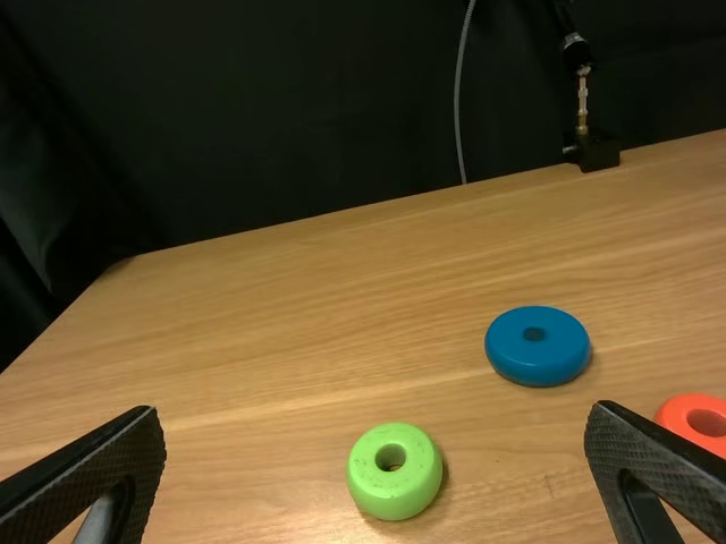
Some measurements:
camera-to-spot at pixel x=649, y=195 distance (centimeters): 46.2
lens-to-spot at pixel x=30, y=232 distance (centimeters): 51.1
the spot at pixel x=649, y=195 distance from the spot at pixel x=655, y=368 (centimeters): 26.4
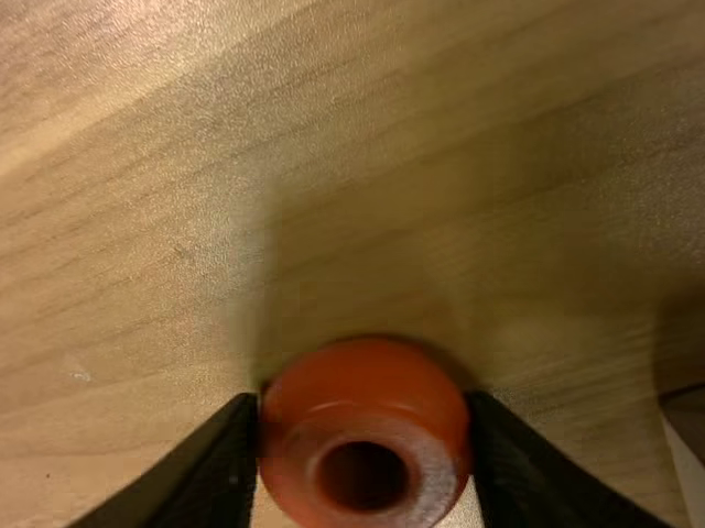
camera-to-spot at pixel x=594, y=188 distance (centimeters): 7.6
lens-to-spot at pixel x=436, y=189 distance (centimeters): 7.7
the spot at pixel x=647, y=314 distance from the spot at pixel x=594, y=188 (centimeters): 2.9
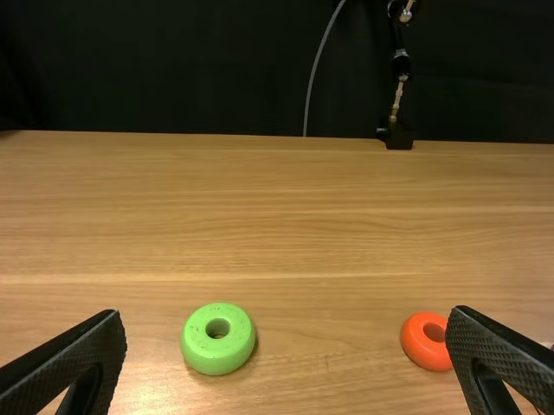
camera-to-spot at pixel x=92, y=94 distance (centimeters): 63.8
lens-to-spot at pixel x=65, y=151 distance (centimeters): 50.0
the spot at pixel x=232, y=255 distance from the spot at pixel x=140, y=198 (centimeters): 15.4
